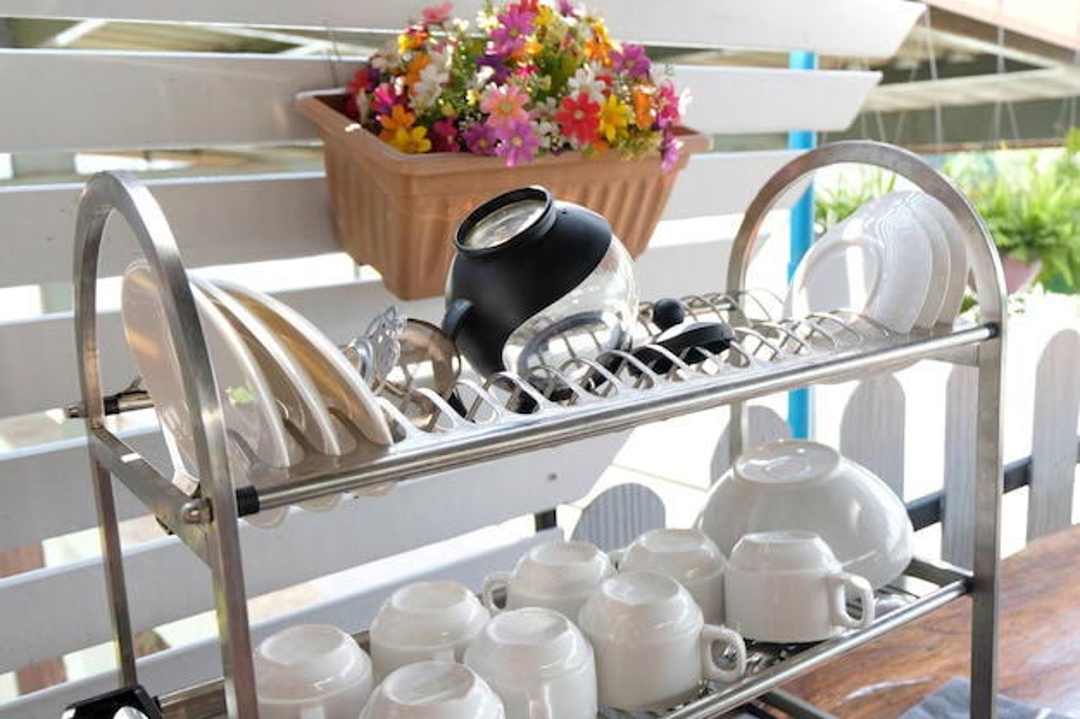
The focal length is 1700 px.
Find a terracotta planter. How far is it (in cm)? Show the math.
Position in the image: (449, 187)
Endpoints: (332, 193), (670, 193)
Size in the image = 670 - 332 = 338 px
Real size: about 33.8 cm
Depth = focal length * real size / size in the image = 1700 * 33.8 / 338 = 170.0 cm
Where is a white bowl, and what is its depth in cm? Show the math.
Position in the image: (813, 506)
Endpoints: (720, 480), (911, 535)
Size in the image = sqrt((911 - 720)^2 + (535 - 480)^2) = 199 px
Real size: about 18.4 cm
Depth = focal length * real size / size in the image = 1700 * 18.4 / 199 = 157.2 cm
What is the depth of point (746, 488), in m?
1.595
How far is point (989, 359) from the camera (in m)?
1.579
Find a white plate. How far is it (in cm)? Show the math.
Position in the image: (228, 378)
Endpoints: (125, 275), (283, 516)
Size in the image = sqrt((283 - 125)^2 + (516 - 275)^2) = 288 px
Real size: about 21.7 cm
Depth = focal length * real size / size in the image = 1700 * 21.7 / 288 = 128.1 cm
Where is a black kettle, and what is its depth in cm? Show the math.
Position in the image: (537, 285)
Endpoints: (447, 288), (635, 280)
Size in the image = sqrt((635 - 447)^2 + (288 - 280)^2) = 188 px
Real size: about 15.6 cm
Depth = focal length * real size / size in the image = 1700 * 15.6 / 188 = 141.1 cm
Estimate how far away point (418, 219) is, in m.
1.649
